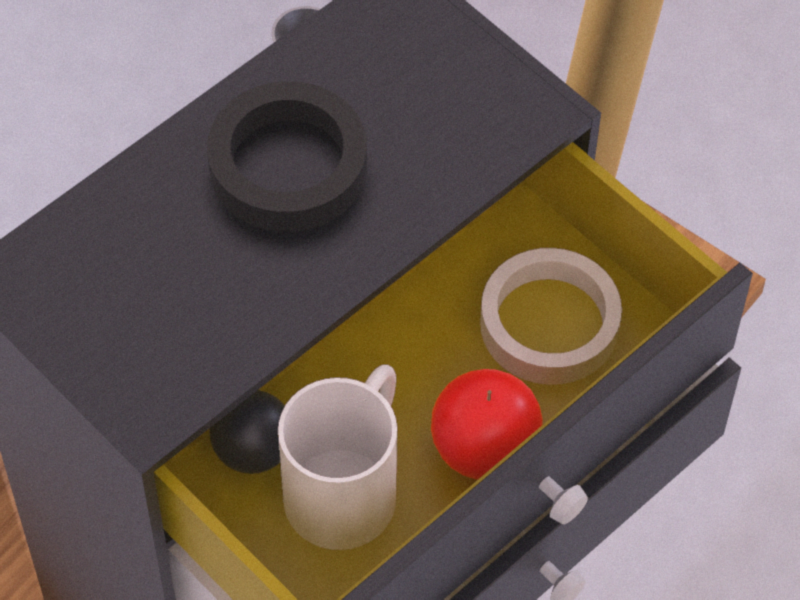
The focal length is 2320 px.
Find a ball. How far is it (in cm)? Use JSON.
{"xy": [249, 434], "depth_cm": 153.2}
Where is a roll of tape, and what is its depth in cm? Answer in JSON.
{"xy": [555, 270], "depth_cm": 164.9}
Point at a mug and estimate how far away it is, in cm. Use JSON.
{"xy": [340, 447], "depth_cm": 157.7}
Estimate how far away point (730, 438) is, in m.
2.908
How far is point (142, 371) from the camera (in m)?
1.490
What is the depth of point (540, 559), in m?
1.592
